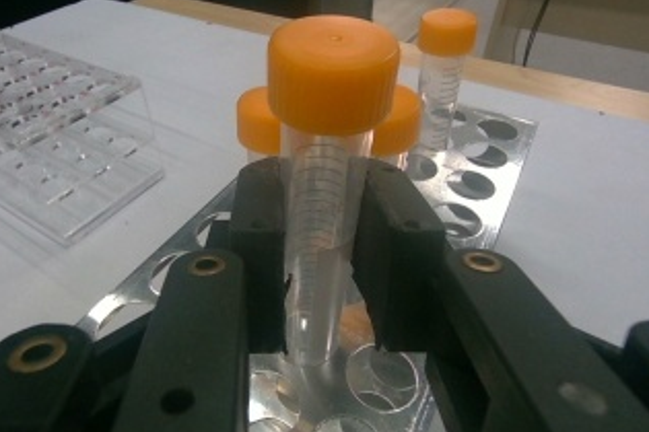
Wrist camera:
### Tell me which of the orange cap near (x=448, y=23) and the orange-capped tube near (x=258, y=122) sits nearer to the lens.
the orange-capped tube

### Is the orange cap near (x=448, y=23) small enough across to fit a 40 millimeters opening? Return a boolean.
true

